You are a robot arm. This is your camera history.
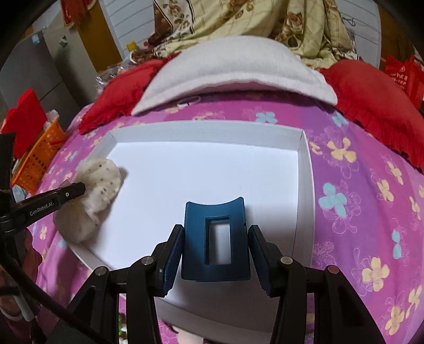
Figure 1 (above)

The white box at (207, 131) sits 209 millimetres from the camera.
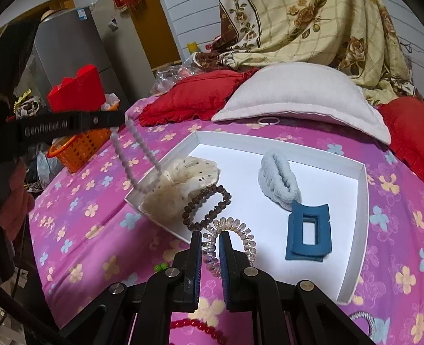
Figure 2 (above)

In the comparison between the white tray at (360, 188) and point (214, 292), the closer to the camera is point (214, 292).
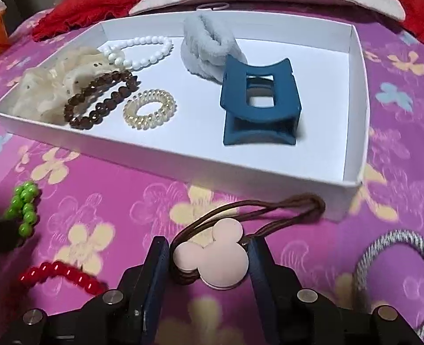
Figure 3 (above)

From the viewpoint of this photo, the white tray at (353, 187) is 104 millimetres away.
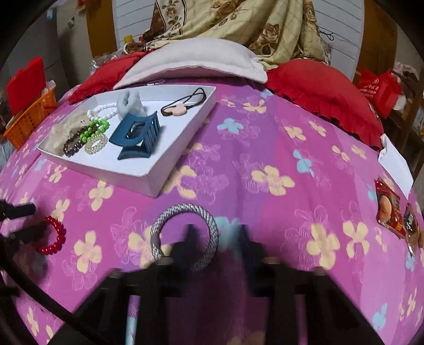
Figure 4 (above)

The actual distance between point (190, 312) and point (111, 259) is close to 79 millimetres.
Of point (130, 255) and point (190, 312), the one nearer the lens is point (190, 312).
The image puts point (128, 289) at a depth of 61 millimetres.
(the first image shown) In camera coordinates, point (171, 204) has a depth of 177 millimetres.
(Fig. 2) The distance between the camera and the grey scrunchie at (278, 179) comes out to 208 millimetres.
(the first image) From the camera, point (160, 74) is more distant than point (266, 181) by 123 millimetres.
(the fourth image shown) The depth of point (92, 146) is 200 millimetres.
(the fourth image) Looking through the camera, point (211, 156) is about 180 millimetres away.
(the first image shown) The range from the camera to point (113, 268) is 144 millimetres.
